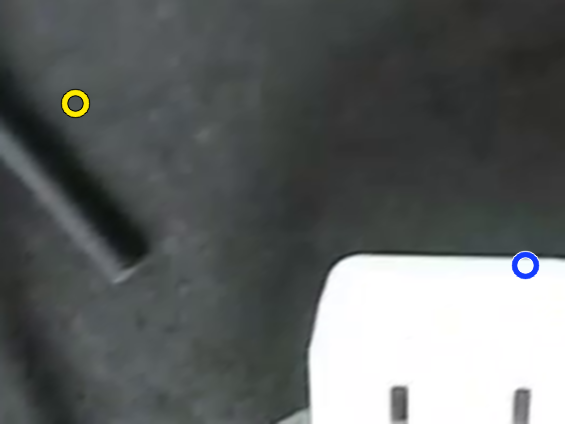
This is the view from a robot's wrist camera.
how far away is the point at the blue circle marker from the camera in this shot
In camera coordinates, the point at the blue circle marker has a depth of 104 mm.

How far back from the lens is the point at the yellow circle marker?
Seen from the camera, the point at the yellow circle marker lies at a depth of 111 mm.

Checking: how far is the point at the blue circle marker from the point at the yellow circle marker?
The straight-line distance between the point at the blue circle marker and the point at the yellow circle marker is 52 mm.

